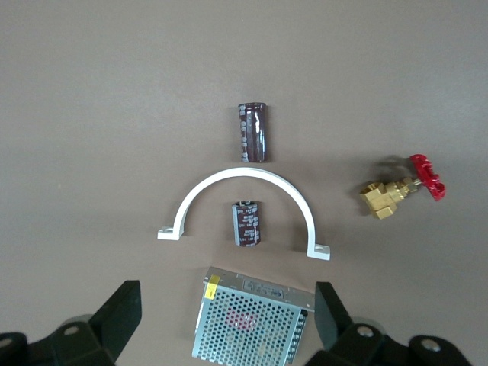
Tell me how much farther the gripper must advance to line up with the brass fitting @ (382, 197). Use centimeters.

15.2 cm

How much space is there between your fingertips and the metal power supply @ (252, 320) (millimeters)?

198 mm

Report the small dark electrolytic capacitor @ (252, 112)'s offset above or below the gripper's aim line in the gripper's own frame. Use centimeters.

12.5 cm up

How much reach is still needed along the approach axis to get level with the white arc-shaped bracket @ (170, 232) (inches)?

7.0 in

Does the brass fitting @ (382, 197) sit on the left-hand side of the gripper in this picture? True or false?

false

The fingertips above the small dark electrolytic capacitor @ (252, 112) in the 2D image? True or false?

false

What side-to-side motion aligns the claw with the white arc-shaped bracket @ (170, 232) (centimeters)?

7.8 cm to the left

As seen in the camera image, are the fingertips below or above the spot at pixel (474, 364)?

above

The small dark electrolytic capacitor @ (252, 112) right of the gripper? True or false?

true

